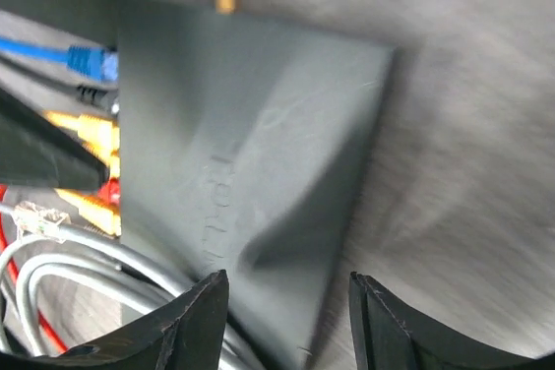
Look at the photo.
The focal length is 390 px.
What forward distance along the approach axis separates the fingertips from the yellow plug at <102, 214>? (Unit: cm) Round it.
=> 5 centimeters along the approach axis.
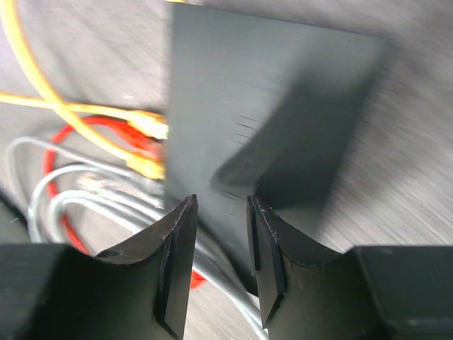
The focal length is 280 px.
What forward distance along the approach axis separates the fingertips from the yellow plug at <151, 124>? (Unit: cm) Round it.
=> 5 centimeters along the approach axis.
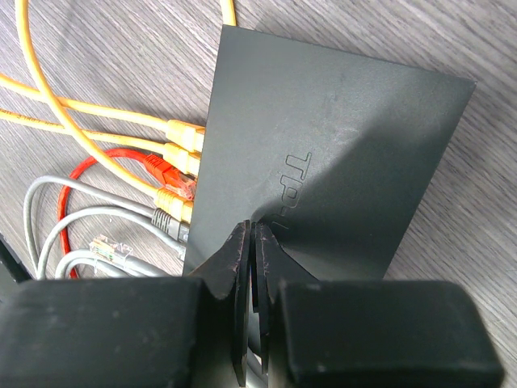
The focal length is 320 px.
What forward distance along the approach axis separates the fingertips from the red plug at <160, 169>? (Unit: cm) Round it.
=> 5 centimeters along the approach axis.
